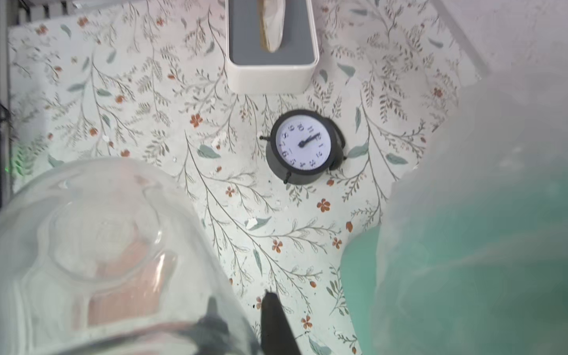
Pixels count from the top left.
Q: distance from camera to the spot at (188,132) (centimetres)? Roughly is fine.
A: 36 centimetres.
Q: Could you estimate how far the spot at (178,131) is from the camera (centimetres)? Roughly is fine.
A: 35 centimetres.
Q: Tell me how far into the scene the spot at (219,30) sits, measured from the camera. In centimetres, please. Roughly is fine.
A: 41 centimetres.
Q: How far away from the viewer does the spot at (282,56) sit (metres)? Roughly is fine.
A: 0.35 metres.
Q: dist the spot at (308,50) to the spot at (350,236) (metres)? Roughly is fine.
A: 0.24 metres.
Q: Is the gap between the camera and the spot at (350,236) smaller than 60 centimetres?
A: Yes.
